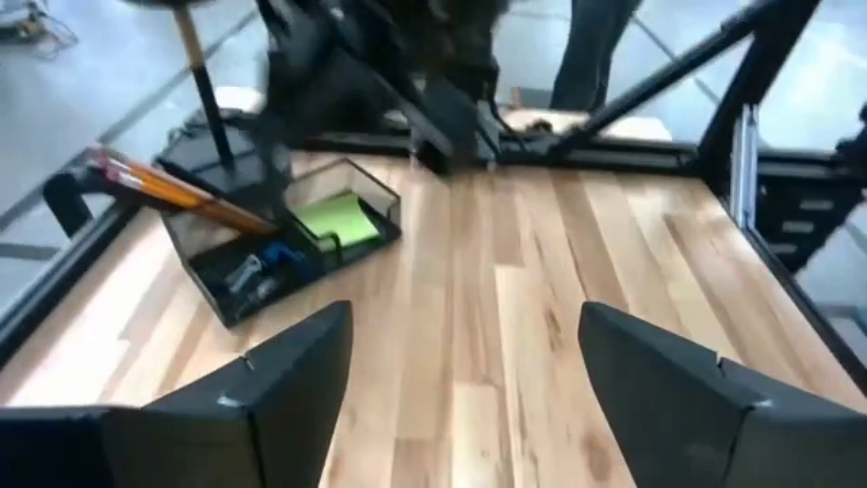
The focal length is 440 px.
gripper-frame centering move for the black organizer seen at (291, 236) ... 15.7 cm to the left, 8.5 cm down
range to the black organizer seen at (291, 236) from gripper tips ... 36.8 cm
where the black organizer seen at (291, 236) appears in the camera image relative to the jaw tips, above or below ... above
